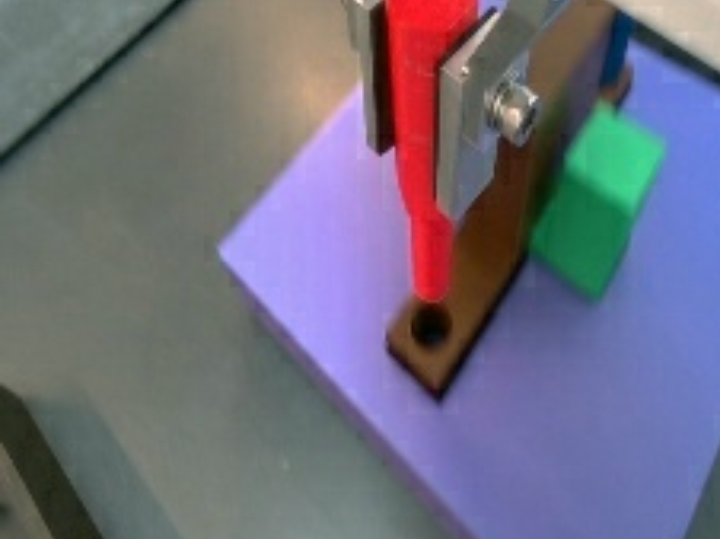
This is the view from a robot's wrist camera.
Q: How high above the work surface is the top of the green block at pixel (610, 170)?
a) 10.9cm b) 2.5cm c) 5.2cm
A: a)
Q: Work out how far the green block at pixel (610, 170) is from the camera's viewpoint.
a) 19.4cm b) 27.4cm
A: a)
